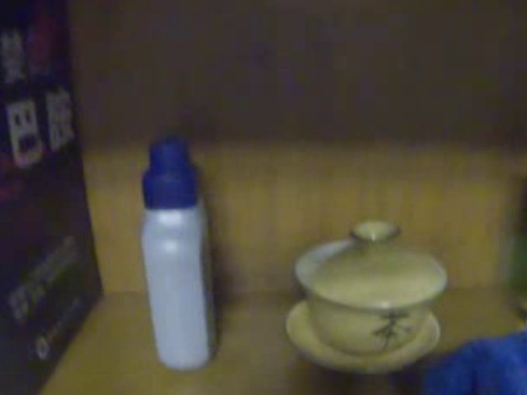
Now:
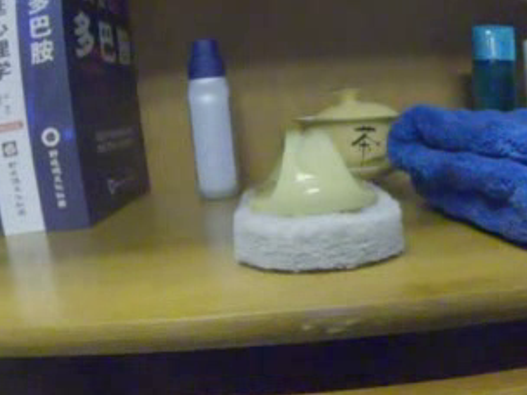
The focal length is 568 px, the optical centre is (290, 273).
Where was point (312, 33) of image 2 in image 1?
[333, 101]
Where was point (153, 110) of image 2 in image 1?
[106, 194]
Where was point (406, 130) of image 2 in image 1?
[461, 387]
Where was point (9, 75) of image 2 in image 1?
out of view
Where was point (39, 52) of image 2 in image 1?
out of view
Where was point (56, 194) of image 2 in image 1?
out of view
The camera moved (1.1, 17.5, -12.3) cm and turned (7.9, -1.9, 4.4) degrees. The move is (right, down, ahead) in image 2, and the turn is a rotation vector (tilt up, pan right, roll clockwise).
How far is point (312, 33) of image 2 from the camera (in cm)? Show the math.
Same point in image 1: (333, 101)
Lens distortion: too large to triangulate
Depth ≈ 48.2 cm
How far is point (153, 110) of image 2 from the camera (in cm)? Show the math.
Same point in image 1: (106, 194)
Lens distortion: too large to triangulate
Depth ≈ 50.0 cm
